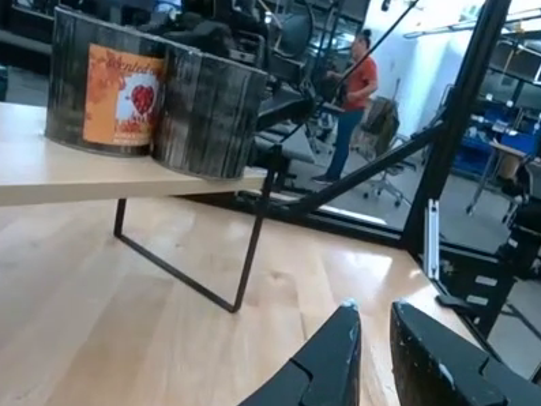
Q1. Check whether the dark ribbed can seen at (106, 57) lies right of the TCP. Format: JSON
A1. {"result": false}

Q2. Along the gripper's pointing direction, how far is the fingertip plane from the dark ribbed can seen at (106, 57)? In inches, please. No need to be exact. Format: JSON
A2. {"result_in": 9}

